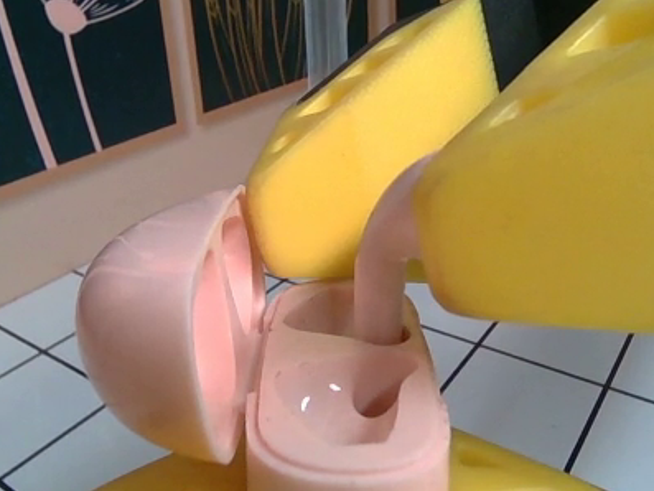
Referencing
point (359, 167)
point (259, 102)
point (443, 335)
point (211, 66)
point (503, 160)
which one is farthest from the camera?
point (259, 102)

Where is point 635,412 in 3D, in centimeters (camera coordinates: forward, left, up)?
(45.3, -21.4, -11.6)

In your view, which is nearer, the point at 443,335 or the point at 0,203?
the point at 443,335

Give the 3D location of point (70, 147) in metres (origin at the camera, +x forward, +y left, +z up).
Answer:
(0.634, 0.252, 0.096)

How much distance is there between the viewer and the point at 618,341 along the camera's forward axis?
1.729 ft

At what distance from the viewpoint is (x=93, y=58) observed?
24.88 inches

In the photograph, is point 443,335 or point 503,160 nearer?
point 503,160

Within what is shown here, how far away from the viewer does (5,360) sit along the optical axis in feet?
1.764

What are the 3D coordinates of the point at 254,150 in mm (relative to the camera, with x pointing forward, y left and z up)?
(863, 96, 126)

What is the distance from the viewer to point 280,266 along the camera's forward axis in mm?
95

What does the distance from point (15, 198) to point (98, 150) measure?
0.324 ft

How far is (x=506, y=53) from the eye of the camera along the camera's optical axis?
123 millimetres

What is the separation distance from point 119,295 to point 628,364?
1.660 ft

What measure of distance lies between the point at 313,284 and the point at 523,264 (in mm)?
38

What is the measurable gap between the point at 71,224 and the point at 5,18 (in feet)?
0.670

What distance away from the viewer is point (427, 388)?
72mm

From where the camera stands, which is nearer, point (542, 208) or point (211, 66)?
point (542, 208)

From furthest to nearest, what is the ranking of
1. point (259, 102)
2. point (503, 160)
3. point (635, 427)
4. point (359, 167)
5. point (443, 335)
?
point (259, 102) > point (443, 335) > point (635, 427) > point (359, 167) > point (503, 160)

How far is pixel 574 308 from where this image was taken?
63 millimetres

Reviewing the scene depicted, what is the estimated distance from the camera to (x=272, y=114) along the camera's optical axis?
34.44 inches

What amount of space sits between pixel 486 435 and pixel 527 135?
1.360 ft

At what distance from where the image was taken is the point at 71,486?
0.415m

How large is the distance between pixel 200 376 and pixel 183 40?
71.2 centimetres
